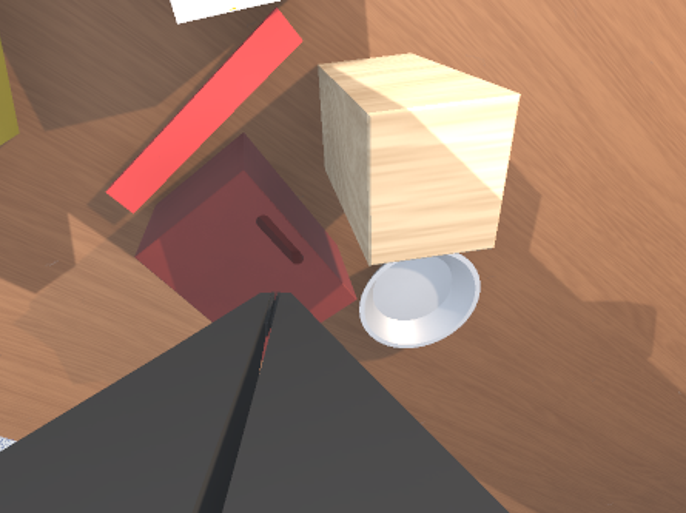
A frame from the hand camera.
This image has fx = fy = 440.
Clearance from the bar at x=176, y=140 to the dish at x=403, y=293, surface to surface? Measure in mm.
125 mm
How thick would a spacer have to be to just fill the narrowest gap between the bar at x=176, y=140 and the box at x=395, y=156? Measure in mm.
14 mm
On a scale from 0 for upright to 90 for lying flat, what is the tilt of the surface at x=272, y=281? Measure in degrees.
90 deg
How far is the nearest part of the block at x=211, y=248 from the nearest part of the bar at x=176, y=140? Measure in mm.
7 mm
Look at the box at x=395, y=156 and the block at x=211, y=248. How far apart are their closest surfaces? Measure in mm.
23 mm
